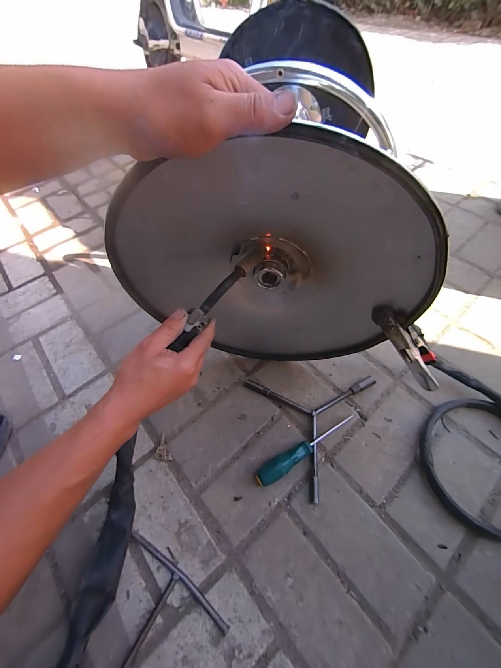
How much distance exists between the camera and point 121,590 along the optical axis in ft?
1.202

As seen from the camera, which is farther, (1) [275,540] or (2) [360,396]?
(2) [360,396]

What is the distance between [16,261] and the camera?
2.459 feet

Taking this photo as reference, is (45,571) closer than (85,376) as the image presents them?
Yes

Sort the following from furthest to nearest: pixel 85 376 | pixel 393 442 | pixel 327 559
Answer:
pixel 85 376
pixel 393 442
pixel 327 559

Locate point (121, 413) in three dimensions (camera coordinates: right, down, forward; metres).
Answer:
(-0.128, 0.079, 0.270)

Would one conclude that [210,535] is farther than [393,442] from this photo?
No

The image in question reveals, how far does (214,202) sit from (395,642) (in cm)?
57.1

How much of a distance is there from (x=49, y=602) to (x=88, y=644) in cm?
8.0

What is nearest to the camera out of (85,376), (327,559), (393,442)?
(327,559)

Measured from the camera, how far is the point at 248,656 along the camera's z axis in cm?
32.4

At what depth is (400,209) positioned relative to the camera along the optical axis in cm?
24.8

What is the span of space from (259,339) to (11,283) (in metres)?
0.678

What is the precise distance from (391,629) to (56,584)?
443 mm

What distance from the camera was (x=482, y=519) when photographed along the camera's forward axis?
386 millimetres

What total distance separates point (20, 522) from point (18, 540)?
0.013 meters

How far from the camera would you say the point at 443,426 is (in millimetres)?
462

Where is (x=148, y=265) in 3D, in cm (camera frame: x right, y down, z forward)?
(-14.1, -9.5, 37.6)

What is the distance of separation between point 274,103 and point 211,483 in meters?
0.471

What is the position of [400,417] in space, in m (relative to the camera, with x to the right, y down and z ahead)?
(0.262, 0.145, 0.474)

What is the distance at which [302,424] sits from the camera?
0.475m

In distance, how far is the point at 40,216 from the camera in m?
0.868

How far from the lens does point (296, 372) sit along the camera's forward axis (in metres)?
0.531
